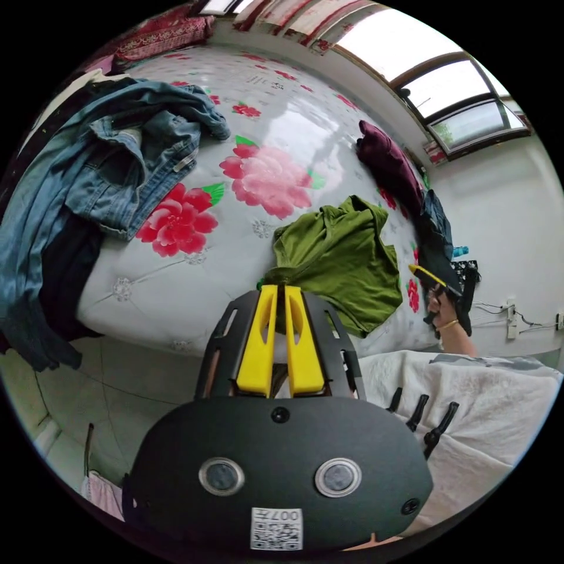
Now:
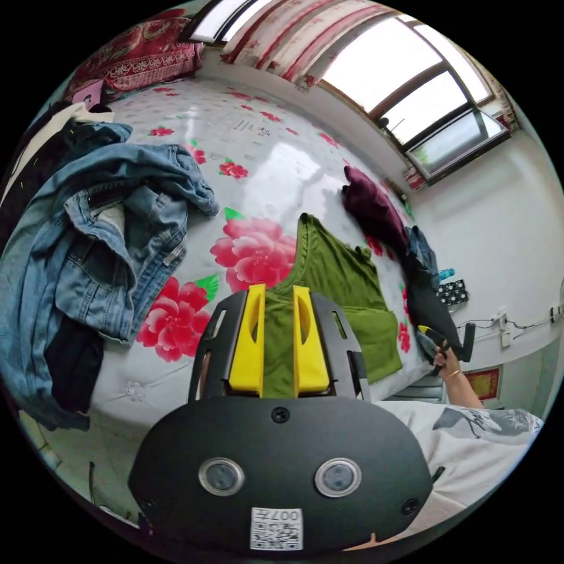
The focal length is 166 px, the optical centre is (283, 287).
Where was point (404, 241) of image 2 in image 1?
[419, 200]
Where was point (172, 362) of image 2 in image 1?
[167, 257]
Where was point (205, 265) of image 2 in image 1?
[213, 176]
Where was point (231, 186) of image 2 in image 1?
[243, 121]
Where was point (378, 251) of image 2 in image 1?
[391, 203]
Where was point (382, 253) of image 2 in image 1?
[395, 207]
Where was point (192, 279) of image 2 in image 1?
[199, 185]
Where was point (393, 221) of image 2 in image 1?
[408, 177]
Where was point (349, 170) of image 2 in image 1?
[364, 123]
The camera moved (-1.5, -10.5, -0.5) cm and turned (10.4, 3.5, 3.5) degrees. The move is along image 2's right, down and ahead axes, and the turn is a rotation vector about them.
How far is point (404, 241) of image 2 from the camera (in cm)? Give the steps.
Match in image 1: (419, 200)
Lens distortion: too large to triangulate
Depth: about 66.2 cm
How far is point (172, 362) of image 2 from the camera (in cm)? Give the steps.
Match in image 1: (167, 257)
Lens distortion: too large to triangulate
Depth: about 19.5 cm
